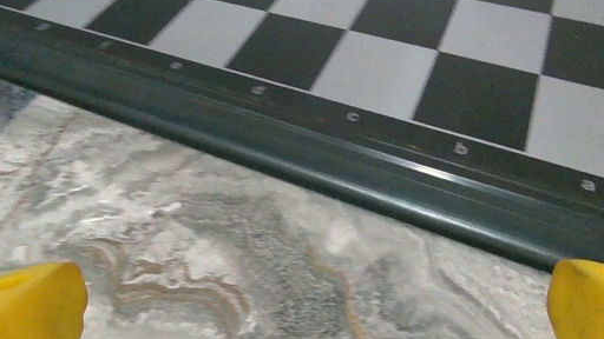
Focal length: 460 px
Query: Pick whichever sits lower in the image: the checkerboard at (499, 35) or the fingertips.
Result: The fingertips are lower in the image.
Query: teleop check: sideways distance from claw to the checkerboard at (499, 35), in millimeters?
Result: About 78 millimeters to the right, I think.
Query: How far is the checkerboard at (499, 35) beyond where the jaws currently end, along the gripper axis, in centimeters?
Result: Looks like 12.1 centimeters.
